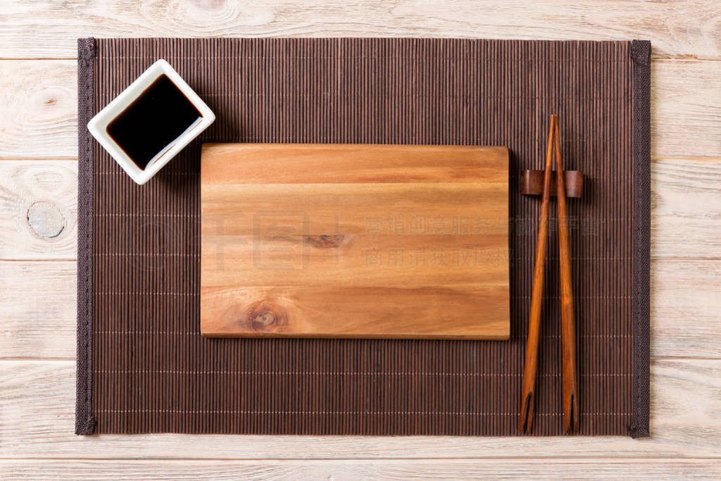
Q1. Tell me how long the wooden chopstick at column 536, row 295 is, end to end. I need it in cm. Roughly is fine. Reply in plain English.
A1. Probably 24 centimetres.

Q2. What gripper opening do I need for the white square sauce dish, in cm? Roughly is fine. Reply in plain English.
A2. Around 6 centimetres across.

Q3. How long would the bamboo placemat be if I held it up to a ruler, in cm? Roughly is fine. Reply in plain English.
A3. It measures roughly 45 centimetres.

